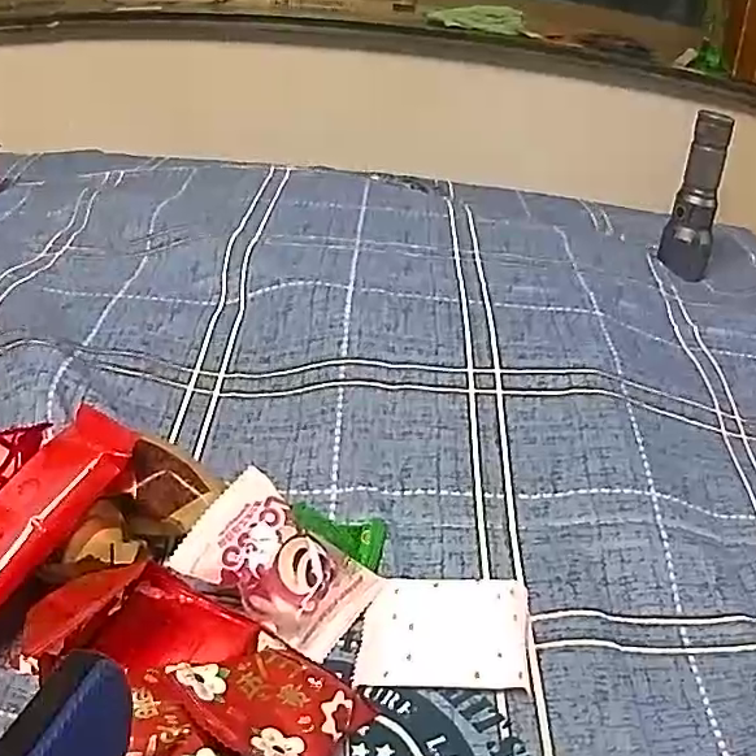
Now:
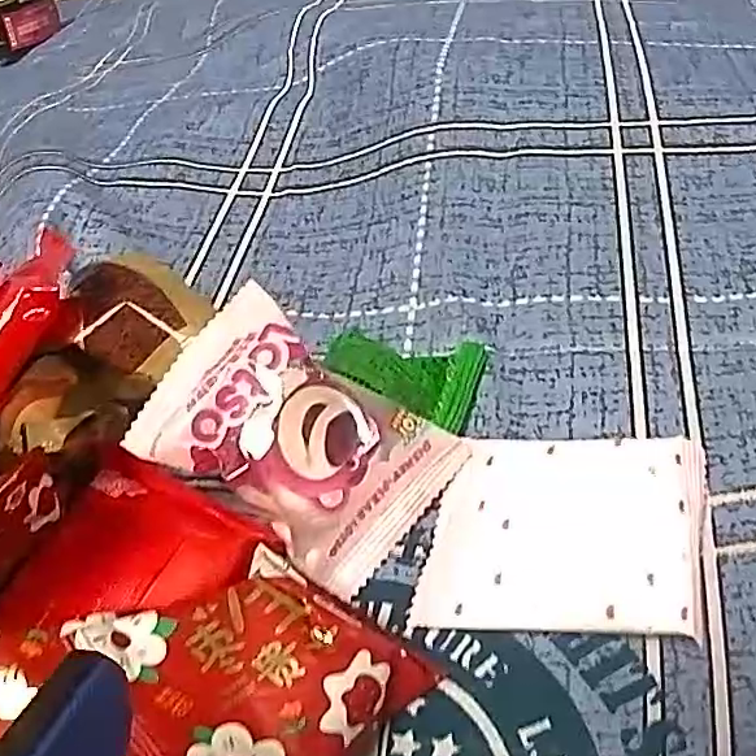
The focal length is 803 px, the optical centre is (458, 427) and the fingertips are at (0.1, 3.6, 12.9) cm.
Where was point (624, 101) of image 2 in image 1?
[476, 353]
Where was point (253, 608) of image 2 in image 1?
[272, 665]
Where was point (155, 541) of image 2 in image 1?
[193, 626]
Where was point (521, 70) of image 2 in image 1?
[405, 321]
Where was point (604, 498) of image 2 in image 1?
[469, 612]
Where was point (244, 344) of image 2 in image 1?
[254, 508]
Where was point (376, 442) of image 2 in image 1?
[331, 574]
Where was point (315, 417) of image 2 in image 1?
[300, 556]
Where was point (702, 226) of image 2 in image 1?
[526, 447]
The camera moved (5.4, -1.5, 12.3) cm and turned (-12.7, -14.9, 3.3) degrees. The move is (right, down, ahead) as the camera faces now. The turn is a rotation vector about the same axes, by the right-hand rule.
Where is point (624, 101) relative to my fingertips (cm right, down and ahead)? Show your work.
Same point in image 1: (476, 353)
Lens distortion: too large to triangulate
Depth by eye ≈ 29.1 cm
Right of the camera ≈ 6.5 cm
Down from the camera ≈ -12.7 cm
Offset = (right, down, depth) - fingertips = (6.5, -12.7, 29.1) - (0.1, 3.6, 12.9) = (6.4, -16.3, 16.2) cm
Is that point where the fingertips would close? no
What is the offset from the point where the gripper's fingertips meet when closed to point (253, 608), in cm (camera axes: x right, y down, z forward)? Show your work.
Same point in image 1: (272, 665)
Lens distortion: small
Without the rotation = (272, 665) rotated by (12.7, 14.9, -3.3) degrees = (496, 480)
Shift in x = 496 - 253 = 243 px
Pixels from centre = 496 - 458 = 38 px
Depth = (focal length × move right - pixels from centre × move ahead) / shift = (803 × 5.4 - 38 × 12.3) / 243 = (4336.2 - 467.4) / 243 = 3868.8 / 243 = 15.9 cm
Right of the camera ≈ -4.2 cm
Down from the camera ≈ 3.8 cm
Offset = (right, down, depth) - fingertips = (-4.2, 3.8, 15.9) - (0.1, 3.6, 12.9) = (-4.3, 0.2, 3.0) cm
Is that point where the fingertips would close? no
